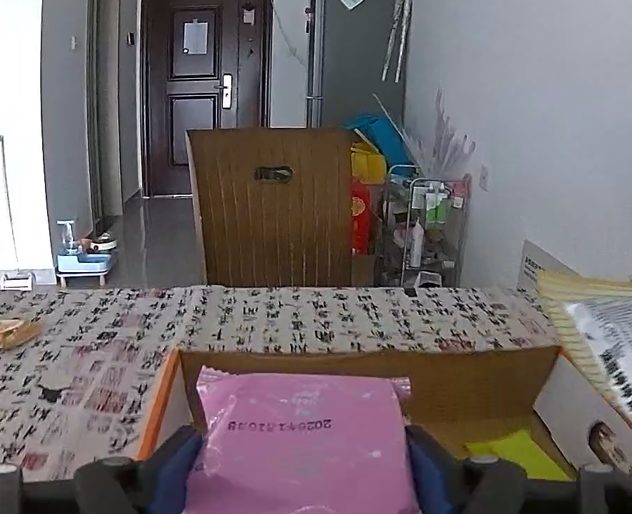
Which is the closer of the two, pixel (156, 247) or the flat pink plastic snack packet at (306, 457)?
flat pink plastic snack packet at (306, 457)
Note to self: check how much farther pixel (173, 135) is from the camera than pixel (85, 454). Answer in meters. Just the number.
4.20
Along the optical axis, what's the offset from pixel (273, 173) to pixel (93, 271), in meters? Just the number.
1.46
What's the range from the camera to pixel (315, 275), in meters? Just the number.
1.28
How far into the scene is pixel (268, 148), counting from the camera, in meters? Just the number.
1.20
